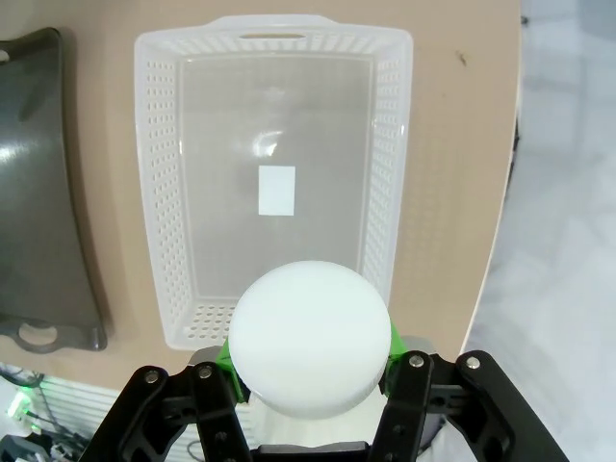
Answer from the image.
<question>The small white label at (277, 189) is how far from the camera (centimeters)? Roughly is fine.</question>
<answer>34</answer>
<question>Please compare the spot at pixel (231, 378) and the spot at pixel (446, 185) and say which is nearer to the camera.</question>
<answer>spot at pixel (231, 378)</answer>
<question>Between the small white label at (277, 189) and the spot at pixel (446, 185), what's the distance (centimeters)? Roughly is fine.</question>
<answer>18</answer>
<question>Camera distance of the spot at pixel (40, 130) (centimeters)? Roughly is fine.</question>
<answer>29</answer>
